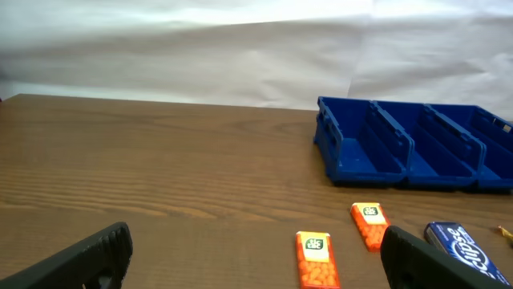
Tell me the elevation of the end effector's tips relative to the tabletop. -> 0.170 meters
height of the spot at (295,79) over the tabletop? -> 0.076 meters
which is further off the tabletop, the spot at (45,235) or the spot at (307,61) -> the spot at (307,61)
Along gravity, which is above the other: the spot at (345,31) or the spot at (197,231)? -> the spot at (345,31)
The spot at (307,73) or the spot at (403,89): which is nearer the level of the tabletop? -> the spot at (403,89)
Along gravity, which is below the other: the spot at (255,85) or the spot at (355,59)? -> the spot at (255,85)
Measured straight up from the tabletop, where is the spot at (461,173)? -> 0.033 meters
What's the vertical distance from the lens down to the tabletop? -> 0.251 meters
